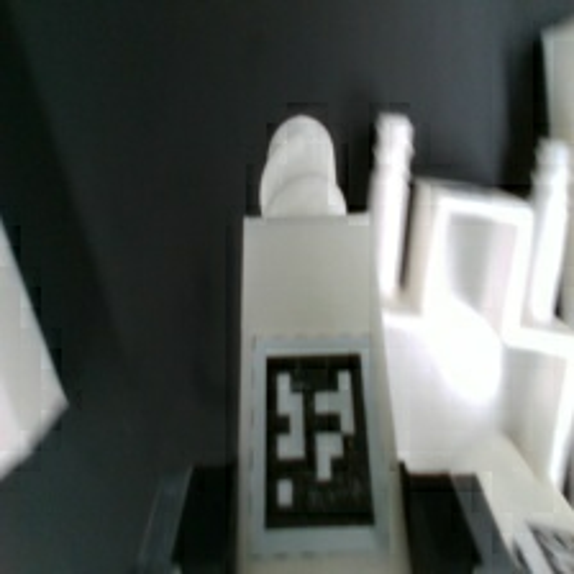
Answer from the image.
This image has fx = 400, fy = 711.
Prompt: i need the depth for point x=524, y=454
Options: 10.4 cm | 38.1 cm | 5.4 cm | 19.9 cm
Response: 19.9 cm

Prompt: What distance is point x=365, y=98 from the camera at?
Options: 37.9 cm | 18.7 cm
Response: 18.7 cm

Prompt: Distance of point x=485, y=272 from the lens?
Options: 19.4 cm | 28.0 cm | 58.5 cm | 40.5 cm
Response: 19.4 cm

